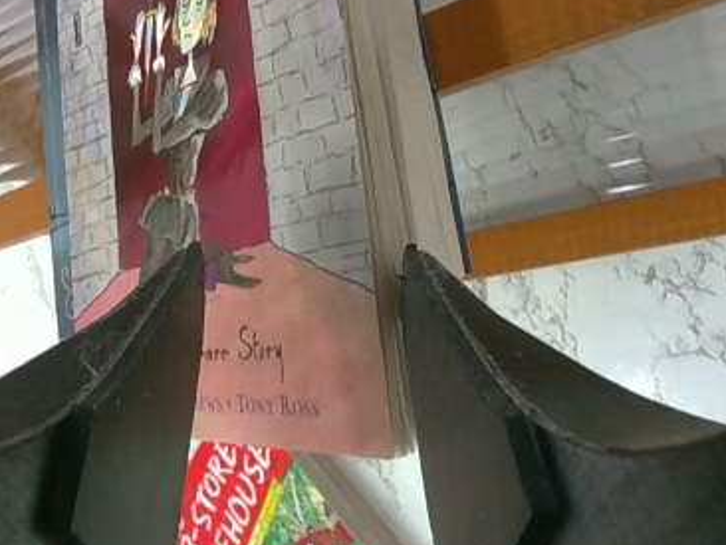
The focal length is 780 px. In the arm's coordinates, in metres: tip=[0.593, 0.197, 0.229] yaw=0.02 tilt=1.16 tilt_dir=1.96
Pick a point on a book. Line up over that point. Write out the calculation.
Book: at (203, 84)
Where the gripper would land: (339, 268)
Offset right in the picture ≈ -0.046 m
Offset up in the picture ≈ 0.048 m
Picture right, in the arm's axes = (cos(yaw), sin(yaw)) = (cos(0.02), sin(0.02)) = (1.000, 0.020)
Picture up, in the arm's axes = (-sin(yaw), cos(yaw)) = (-0.020, 1.000)
Move = offset right · picture right + offset up · picture up = -0.046 · (1.000, 0.020) + 0.048 · (-0.020, 1.000) = (-0.047, 0.047) m
New position = tip + move = (0.593, 0.197) + (-0.047, 0.047) = (0.546, 0.244) m
Distance to move = √((-0.047)² + 0.047²) = 0.066 m
Already lined up (within 0.02 m)? 0.066 ≥ 0.02, so no
